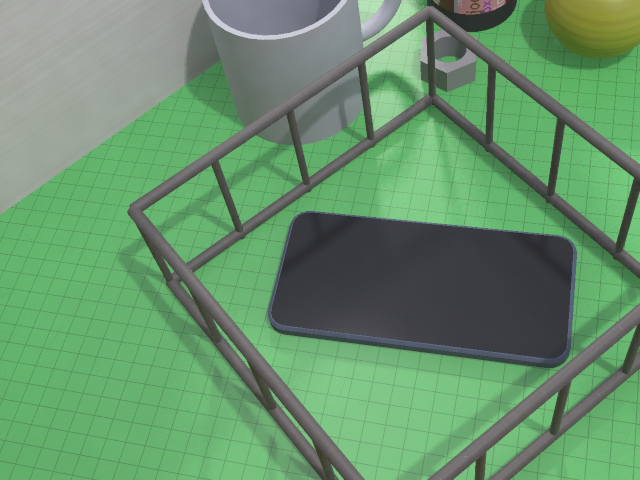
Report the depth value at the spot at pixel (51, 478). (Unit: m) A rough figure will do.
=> About 0.45 metres
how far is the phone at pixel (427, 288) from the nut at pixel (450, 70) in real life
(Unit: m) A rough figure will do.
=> About 0.14 metres
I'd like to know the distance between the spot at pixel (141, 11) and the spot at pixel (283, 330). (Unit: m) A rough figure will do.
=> About 0.20 metres
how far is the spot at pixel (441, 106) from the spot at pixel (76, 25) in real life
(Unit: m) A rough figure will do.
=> About 0.21 metres
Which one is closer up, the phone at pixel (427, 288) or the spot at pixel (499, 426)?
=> The spot at pixel (499, 426)
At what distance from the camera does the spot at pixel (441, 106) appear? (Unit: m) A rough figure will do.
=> About 0.53 metres
